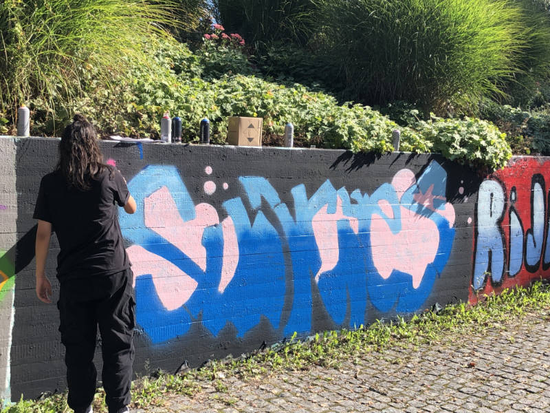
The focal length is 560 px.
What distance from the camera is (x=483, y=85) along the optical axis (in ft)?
30.8

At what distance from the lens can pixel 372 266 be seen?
19.1 feet

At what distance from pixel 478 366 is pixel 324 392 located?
156 cm

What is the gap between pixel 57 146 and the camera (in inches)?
153

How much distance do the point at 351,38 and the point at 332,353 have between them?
17.6 feet

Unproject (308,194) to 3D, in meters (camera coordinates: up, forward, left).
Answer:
(0.11, 5.34, -0.32)

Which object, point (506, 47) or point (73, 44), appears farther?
point (506, 47)

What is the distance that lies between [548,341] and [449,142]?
94.6 inches

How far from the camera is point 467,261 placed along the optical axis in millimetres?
6785

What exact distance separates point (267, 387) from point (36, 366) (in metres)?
1.71

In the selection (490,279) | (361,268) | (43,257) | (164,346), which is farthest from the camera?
(490,279)

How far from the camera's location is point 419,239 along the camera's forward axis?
6.26m

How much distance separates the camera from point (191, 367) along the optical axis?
182 inches

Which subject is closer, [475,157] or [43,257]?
[43,257]

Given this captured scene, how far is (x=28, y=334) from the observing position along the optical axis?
381 cm

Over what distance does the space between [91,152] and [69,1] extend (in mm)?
1874

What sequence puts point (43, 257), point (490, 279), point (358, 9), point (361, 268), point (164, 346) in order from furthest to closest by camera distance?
1. point (358, 9)
2. point (490, 279)
3. point (361, 268)
4. point (164, 346)
5. point (43, 257)

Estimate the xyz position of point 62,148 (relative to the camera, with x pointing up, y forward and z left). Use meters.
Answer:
(0.34, 3.28, 1.24)

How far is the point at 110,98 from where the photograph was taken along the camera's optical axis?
488cm

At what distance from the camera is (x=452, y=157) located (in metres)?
6.48

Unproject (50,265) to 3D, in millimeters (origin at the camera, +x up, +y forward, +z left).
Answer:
(-409, 3908, 1562)

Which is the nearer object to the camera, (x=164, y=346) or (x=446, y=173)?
(x=164, y=346)

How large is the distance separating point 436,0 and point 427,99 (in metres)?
1.44
